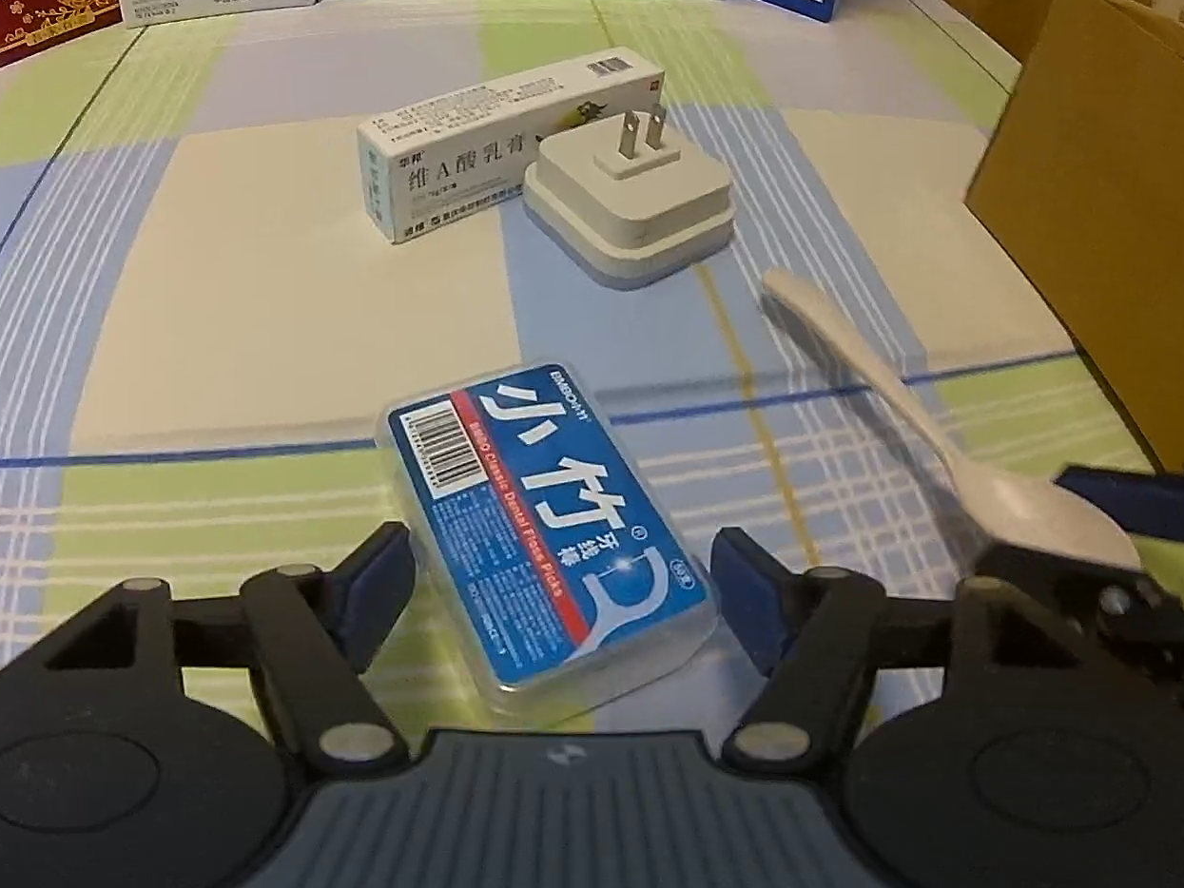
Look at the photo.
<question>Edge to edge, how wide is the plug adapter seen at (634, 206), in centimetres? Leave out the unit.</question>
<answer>7</answer>
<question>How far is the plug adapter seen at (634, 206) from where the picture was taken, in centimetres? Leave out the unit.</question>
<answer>23</answer>
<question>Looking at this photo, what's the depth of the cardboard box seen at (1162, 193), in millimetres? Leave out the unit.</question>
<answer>189</answer>
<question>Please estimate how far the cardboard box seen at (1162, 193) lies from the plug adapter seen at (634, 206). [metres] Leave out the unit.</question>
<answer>0.20</answer>
